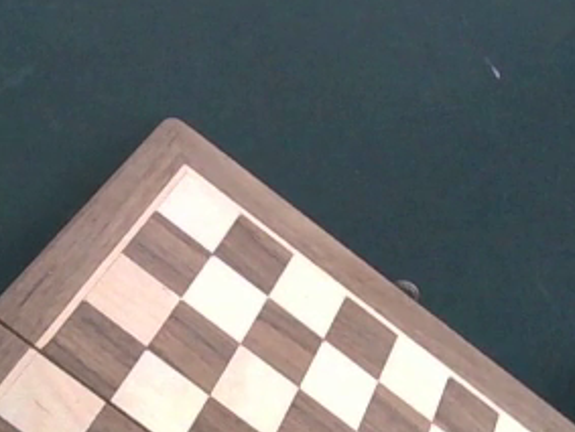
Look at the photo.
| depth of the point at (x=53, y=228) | 34 cm |
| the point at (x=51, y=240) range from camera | 31 cm |
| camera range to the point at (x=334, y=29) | 53 cm |
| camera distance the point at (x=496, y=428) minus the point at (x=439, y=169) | -13 cm |
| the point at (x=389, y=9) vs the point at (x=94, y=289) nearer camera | The point at (x=94, y=289) |
